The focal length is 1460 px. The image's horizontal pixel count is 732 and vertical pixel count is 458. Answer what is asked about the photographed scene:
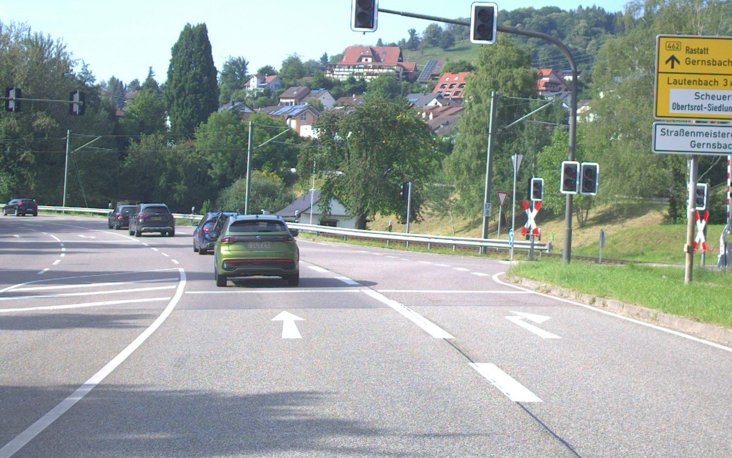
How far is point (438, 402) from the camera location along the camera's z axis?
11681mm

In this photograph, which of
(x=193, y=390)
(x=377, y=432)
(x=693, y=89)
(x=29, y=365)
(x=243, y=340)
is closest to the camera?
(x=377, y=432)

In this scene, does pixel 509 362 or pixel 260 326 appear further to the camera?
pixel 260 326

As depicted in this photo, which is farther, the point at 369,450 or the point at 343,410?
the point at 343,410

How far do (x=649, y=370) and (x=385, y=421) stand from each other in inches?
181

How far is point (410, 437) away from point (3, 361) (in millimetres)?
6288

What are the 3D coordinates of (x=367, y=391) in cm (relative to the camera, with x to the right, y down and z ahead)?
(1, 137, 1234)

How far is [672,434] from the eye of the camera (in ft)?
33.4

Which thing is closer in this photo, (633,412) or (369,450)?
(369,450)

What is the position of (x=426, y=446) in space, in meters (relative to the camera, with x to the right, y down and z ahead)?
(0.39, 1.40, 9.49)

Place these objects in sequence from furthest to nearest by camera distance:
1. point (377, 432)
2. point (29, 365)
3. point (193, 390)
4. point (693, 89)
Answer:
point (693, 89) → point (29, 365) → point (193, 390) → point (377, 432)

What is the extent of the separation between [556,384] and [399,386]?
1.41 m

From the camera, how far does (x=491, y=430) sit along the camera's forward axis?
10.2 metres

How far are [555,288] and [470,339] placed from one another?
37.6 feet

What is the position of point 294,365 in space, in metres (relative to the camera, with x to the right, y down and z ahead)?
(-0.71, 1.34, 14.44)

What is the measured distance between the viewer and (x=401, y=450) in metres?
9.29

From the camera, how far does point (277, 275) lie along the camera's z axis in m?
29.0

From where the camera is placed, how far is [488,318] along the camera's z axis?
67.9 ft

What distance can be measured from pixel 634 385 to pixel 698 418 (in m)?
2.12

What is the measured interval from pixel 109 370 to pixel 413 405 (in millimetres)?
3617

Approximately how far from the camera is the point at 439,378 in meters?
13.4

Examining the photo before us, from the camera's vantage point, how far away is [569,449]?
9.53 m

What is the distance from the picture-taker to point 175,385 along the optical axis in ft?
42.0
